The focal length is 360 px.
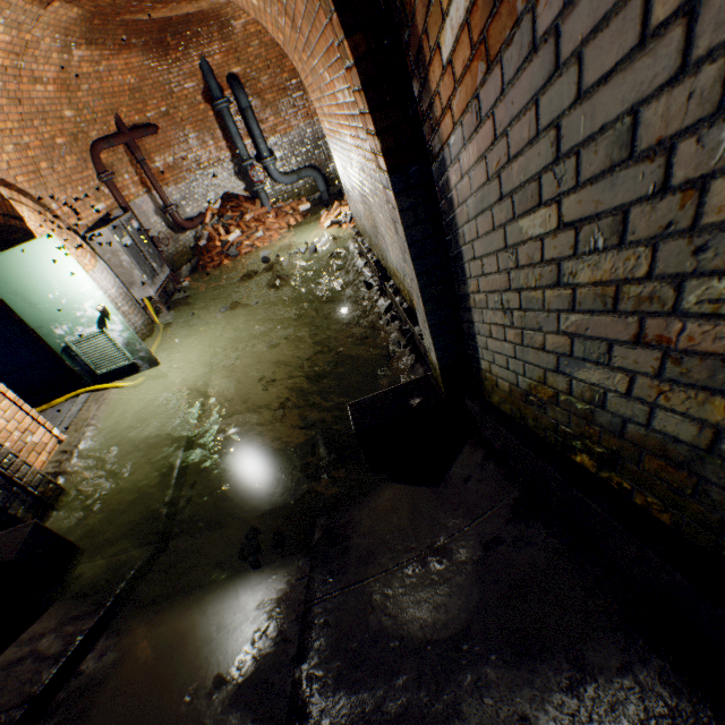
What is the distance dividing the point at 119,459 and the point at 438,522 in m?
4.14

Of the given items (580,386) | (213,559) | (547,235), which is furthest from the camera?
(213,559)

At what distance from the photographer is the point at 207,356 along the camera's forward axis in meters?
6.08

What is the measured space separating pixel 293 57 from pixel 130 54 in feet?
14.0

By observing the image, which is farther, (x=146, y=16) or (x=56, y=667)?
(x=146, y=16)

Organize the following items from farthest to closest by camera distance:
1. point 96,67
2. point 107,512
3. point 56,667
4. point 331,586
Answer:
point 96,67 > point 107,512 > point 56,667 > point 331,586

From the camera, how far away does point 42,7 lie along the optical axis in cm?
467

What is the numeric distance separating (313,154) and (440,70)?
34.1 ft

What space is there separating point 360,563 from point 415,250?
6.00 ft

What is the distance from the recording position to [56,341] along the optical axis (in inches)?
200

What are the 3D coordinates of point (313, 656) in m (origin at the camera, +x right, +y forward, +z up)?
(-0.23, 1.67, -1.36)

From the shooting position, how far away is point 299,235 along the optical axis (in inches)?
368

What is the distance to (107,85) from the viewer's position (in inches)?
268

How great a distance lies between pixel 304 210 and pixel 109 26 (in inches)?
198

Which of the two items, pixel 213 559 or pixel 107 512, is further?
pixel 107 512

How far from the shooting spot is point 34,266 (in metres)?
4.50

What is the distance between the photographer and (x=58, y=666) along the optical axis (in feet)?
7.41

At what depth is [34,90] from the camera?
17.6 feet

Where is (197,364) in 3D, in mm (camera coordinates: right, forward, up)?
(-2705, 5949, -28)

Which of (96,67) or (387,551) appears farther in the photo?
(96,67)

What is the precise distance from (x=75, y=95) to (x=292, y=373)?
20.7 feet

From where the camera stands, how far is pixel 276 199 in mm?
10664

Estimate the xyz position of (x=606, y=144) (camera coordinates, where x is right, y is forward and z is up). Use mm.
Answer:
(516, 767, 461)
